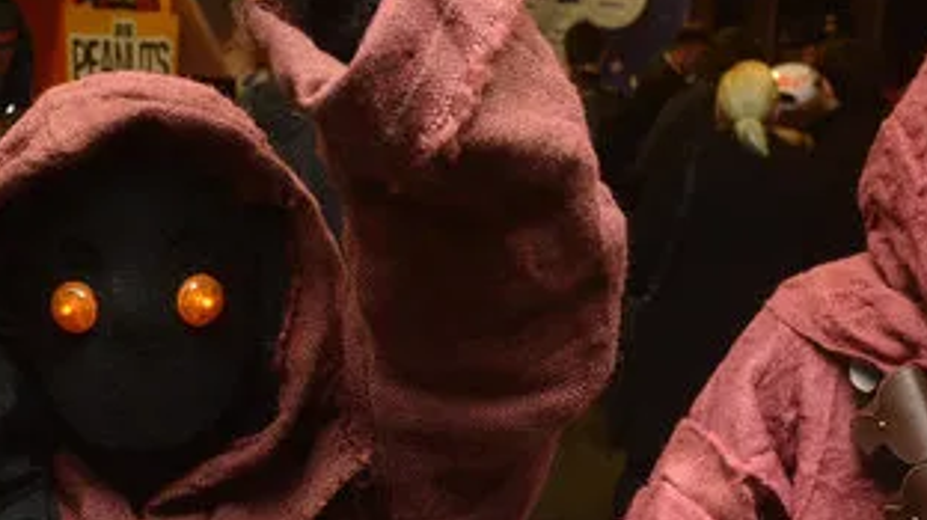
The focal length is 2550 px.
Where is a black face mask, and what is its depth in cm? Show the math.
Location: (141, 325)
Edges: (111, 144), (173, 476)
Apparent span = sqrt((173 - 111)^2 + (476 - 144)^2) = 338 px
True span ≈ 23.3 cm
Depth = focal length * true span / apparent span = 2550 * 23.3 / 338 = 175.8 cm
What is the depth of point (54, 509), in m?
1.77
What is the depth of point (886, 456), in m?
2.04
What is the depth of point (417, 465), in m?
1.71
